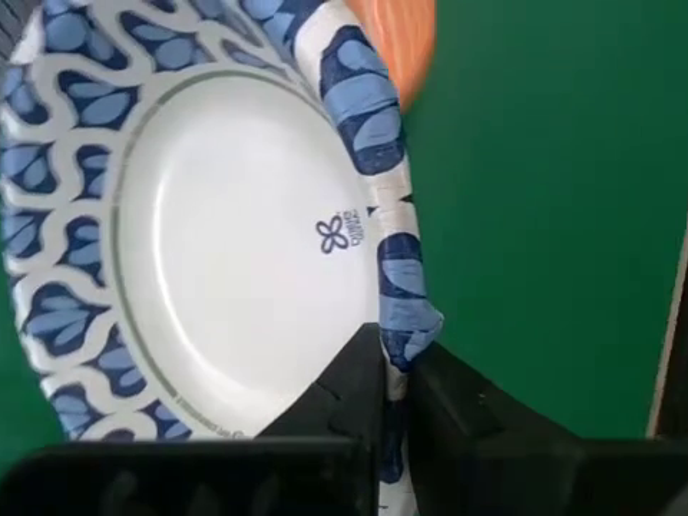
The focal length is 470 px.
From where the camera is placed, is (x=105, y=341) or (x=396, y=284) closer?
(x=396, y=284)

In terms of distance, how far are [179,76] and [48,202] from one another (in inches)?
2.43

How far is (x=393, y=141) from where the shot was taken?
0.268 feet

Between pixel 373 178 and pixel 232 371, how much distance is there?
109mm

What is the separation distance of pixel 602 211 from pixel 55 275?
10.83 inches

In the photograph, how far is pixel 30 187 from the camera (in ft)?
0.497

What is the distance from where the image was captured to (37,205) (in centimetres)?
15.4

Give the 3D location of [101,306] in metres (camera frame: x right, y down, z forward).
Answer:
(-0.087, 0.017, 0.166)

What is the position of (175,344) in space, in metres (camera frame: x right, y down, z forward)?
(-0.062, 0.032, 0.171)

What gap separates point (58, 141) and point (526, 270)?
24.0 centimetres

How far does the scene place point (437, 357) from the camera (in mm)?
85

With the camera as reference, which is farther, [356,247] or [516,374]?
[516,374]

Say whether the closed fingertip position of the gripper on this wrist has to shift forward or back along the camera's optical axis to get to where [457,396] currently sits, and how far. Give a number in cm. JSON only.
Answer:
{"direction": "back", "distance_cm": 4.0}

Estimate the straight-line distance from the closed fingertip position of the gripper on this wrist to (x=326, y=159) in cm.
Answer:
5.7

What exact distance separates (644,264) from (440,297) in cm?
12.0

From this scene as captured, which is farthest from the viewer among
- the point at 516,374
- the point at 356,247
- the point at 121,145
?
the point at 516,374

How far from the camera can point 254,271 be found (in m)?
0.154

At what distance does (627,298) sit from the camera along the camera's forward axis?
0.269 meters

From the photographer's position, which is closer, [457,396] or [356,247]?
[457,396]

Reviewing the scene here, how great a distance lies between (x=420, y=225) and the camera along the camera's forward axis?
0.277m

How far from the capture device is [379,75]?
0.272 feet

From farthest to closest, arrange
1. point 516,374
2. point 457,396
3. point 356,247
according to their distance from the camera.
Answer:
point 516,374 > point 356,247 > point 457,396

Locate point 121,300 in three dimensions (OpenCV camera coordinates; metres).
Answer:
(-0.081, 0.016, 0.169)

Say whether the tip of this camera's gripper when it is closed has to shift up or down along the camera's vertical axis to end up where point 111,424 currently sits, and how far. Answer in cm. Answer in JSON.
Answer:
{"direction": "down", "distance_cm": 3.6}

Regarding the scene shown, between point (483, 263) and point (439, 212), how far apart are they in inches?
1.56

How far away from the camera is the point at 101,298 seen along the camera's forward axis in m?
0.166

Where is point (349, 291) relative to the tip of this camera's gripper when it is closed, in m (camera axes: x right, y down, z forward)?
(-0.009, -0.010, 0.026)
